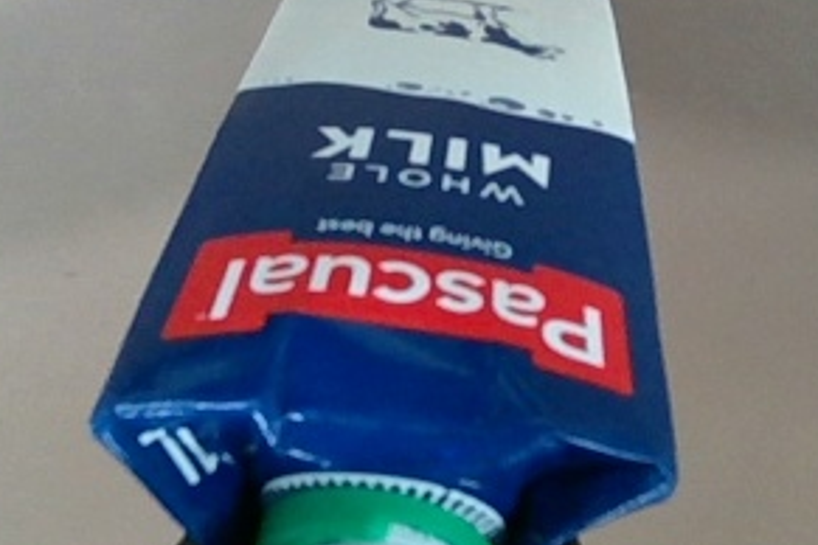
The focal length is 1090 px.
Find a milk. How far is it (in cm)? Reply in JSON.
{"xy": [428, 226], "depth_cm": 14.7}
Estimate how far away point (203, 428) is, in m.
0.119
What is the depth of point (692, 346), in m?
0.460
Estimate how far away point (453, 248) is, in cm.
14.3
